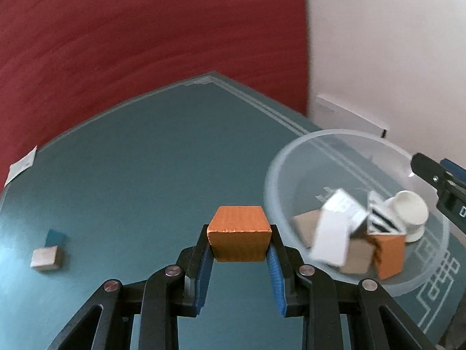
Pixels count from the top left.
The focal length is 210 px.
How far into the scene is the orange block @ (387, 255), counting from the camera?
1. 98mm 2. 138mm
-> 2. 138mm
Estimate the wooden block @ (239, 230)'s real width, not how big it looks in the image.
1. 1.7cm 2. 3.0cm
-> 2. 3.0cm
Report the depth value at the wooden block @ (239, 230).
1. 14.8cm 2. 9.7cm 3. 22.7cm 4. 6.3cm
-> 2. 9.7cm
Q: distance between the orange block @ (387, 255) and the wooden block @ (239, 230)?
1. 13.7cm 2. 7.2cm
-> 1. 13.7cm
